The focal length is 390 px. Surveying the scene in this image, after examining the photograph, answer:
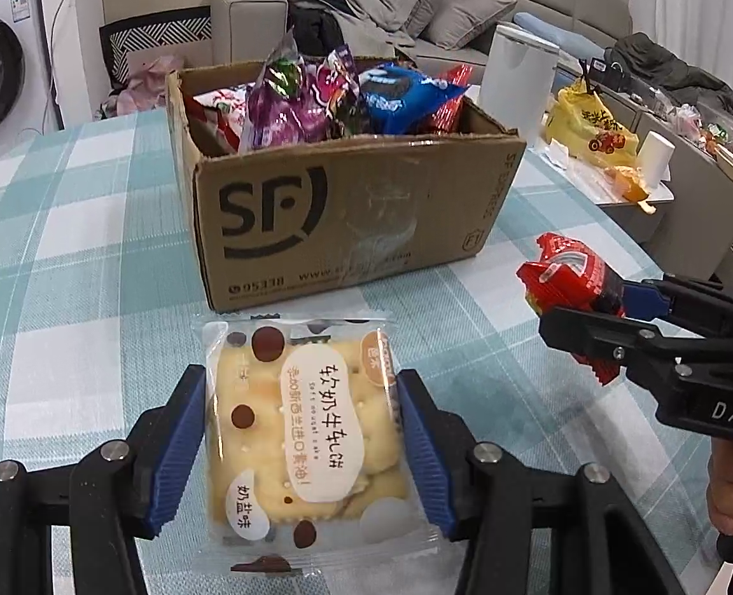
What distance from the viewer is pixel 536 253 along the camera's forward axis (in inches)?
12.77

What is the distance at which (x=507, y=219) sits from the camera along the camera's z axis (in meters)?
0.354

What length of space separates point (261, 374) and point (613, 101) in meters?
1.501

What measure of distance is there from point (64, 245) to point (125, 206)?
0.070 meters

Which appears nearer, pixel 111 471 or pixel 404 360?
pixel 111 471

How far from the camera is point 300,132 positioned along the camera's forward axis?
186 millimetres

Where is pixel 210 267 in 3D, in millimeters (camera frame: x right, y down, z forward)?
(-89, -17, 212)

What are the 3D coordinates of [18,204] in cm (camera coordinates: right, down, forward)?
(-37.0, -9.6, 28.7)

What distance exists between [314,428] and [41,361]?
0.650 feet

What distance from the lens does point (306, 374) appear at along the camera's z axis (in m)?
0.126

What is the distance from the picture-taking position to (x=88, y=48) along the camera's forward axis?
3.793ft

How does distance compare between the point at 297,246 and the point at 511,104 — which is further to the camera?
the point at 511,104

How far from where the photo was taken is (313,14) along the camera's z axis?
3.955 ft

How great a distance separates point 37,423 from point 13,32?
1704mm

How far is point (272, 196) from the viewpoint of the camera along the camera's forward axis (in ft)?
0.634

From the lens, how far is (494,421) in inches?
8.35

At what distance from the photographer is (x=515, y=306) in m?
0.277

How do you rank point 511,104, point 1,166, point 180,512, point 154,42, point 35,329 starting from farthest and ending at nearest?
point 154,42, point 511,104, point 1,166, point 35,329, point 180,512

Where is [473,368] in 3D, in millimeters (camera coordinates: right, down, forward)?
(68, 44, 236)

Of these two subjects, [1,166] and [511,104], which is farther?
[511,104]

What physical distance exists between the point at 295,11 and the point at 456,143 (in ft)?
4.657

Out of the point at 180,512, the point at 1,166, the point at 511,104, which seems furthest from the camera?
the point at 511,104

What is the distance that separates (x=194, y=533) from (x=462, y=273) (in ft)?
0.824
